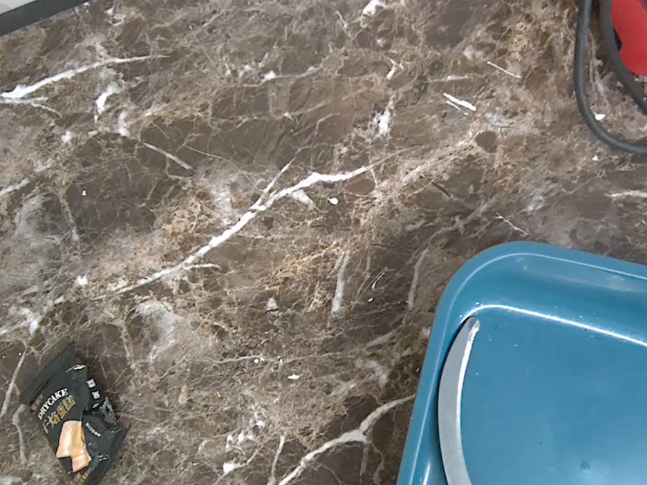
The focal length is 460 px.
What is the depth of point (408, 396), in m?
0.315
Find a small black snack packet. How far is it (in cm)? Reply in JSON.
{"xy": [63, 393], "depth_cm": 29.8}
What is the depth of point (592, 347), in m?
0.313
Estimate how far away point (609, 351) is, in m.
0.312
